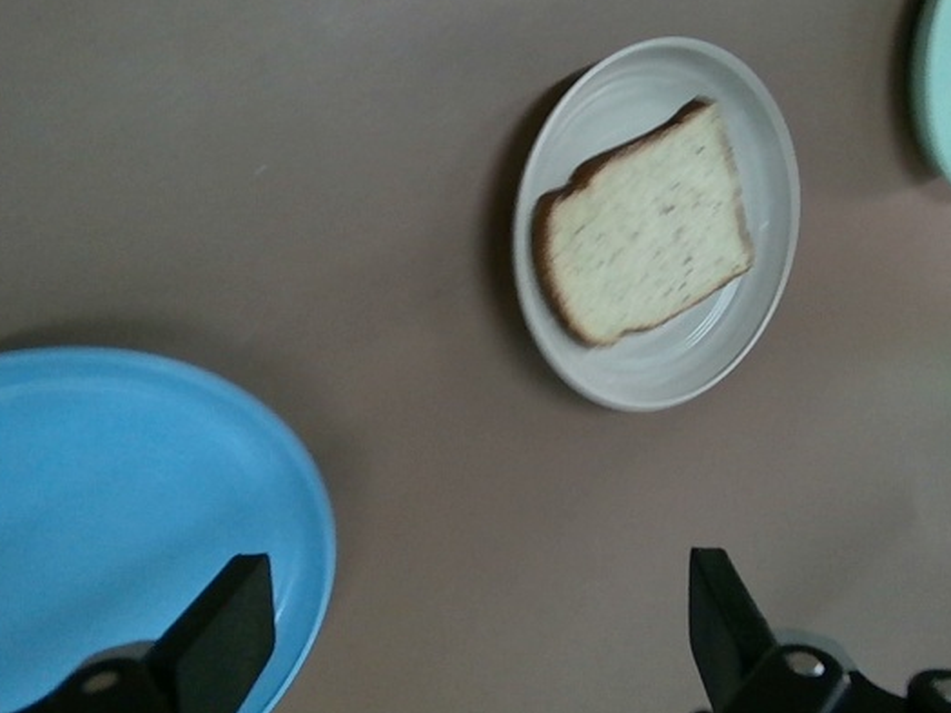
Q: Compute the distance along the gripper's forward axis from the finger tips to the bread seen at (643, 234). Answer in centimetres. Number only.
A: 22.1
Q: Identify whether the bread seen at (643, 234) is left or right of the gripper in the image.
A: right
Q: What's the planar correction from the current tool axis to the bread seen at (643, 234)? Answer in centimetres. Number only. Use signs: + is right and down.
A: [7.1, -7.7]
